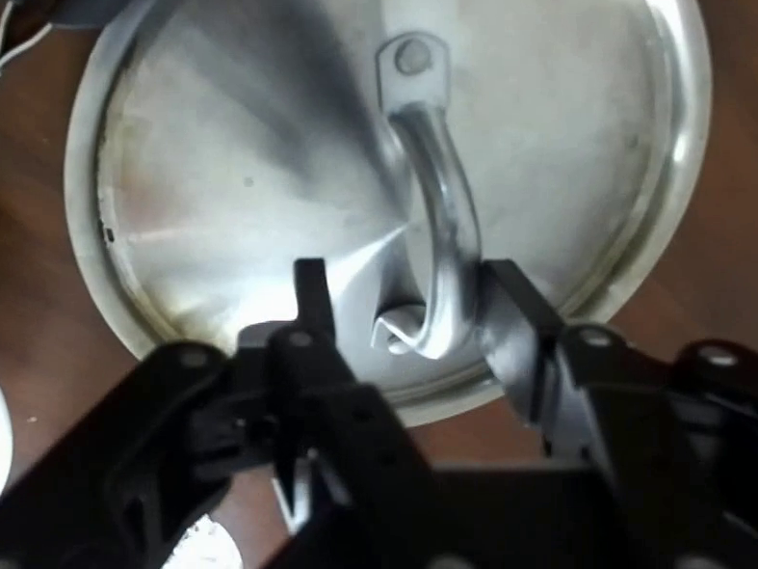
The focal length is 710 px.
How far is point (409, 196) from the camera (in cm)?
20.7
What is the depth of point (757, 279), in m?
0.263
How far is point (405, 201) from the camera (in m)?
0.207
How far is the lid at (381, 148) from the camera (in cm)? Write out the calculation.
Actual span ≈ 18.4 cm
Edges: (68, 148), (702, 148)
Span in the image = 702 - 68 = 634 px
Distance = focal length × actual span / span in the image = 710 × 18.4 / 634 = 20.6 cm
